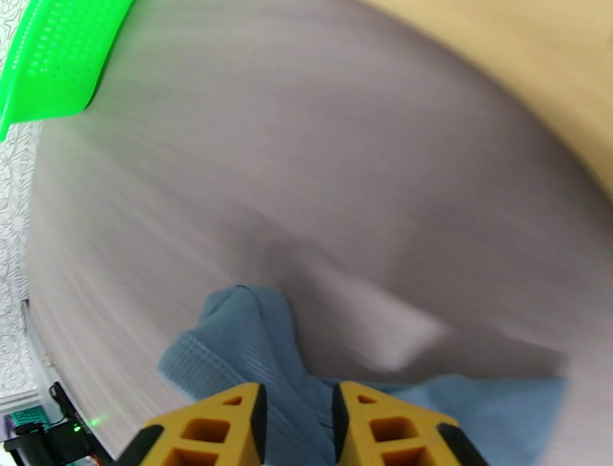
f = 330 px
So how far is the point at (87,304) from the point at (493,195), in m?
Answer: Estimated: 0.319 metres.
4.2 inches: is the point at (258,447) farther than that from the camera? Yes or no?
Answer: no
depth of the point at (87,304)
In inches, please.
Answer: 9.7 inches, roughly.
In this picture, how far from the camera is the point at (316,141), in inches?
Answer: I'd estimate 5.2 inches.
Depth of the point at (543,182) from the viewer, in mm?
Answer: The camera is 92 millimetres from the point at (543,182).
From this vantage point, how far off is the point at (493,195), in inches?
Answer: Depth: 4.0 inches.
